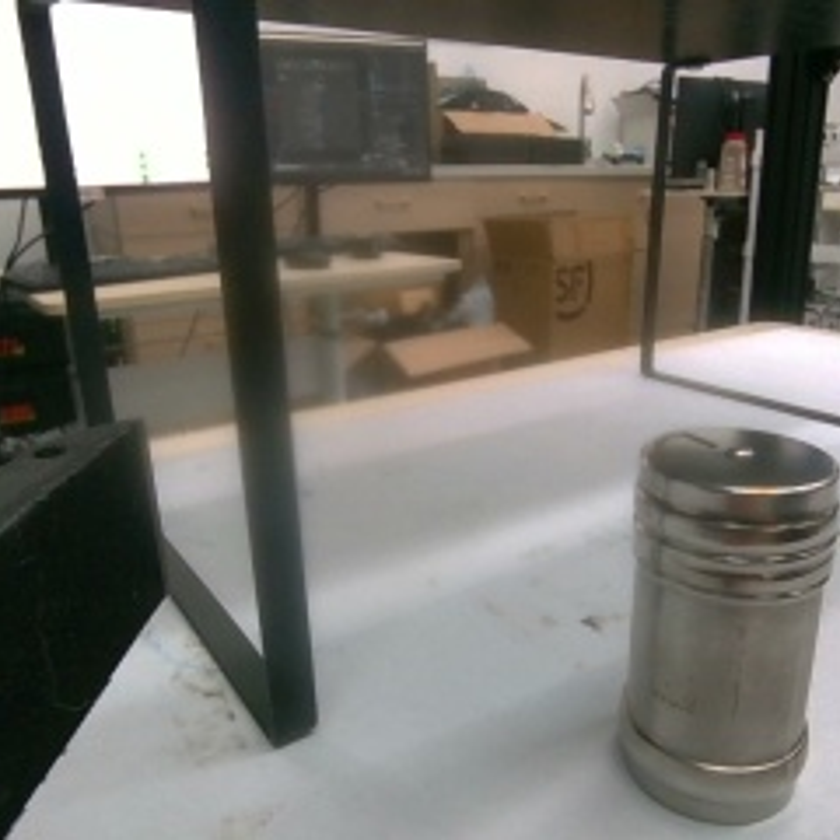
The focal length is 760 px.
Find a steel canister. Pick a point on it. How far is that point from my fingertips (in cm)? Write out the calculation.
Where the fingertips would meet: pixel (521, 471), depth: about 11.4 cm
Steel canister: pixel (736, 484), depth: about 14.6 cm
Forward = object depth - fingertip depth = 14.6 - 11.4 = 3.2 cm
Right of the fingertips: about 4.4 cm
Down from the fingertips: about 0.5 cm
Distance = sqrt(forward^2 + right^2 + down^2) = sqrt(3.2^2 + 4.4^2 + 0.5^2) = 5.5 cm
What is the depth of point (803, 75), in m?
1.414
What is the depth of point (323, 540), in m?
0.303
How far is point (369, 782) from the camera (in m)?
0.182
